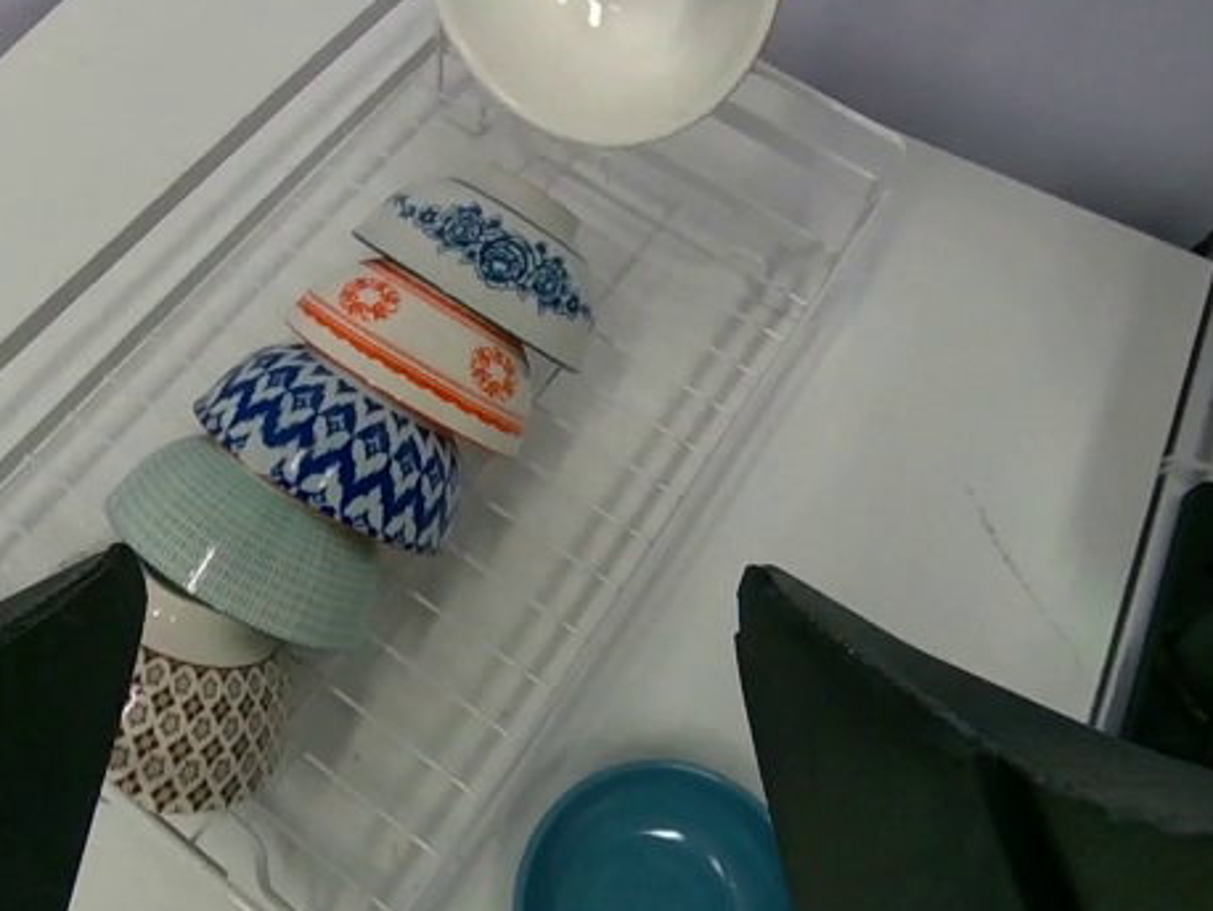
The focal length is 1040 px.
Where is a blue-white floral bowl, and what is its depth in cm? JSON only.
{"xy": [308, 427], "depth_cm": 37.2}
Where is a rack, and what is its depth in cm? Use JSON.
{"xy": [721, 229], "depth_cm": 59.1}
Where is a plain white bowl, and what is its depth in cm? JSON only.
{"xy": [602, 9], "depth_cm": 32.5}
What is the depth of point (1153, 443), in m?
0.54
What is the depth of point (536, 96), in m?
0.33
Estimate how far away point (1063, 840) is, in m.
0.07
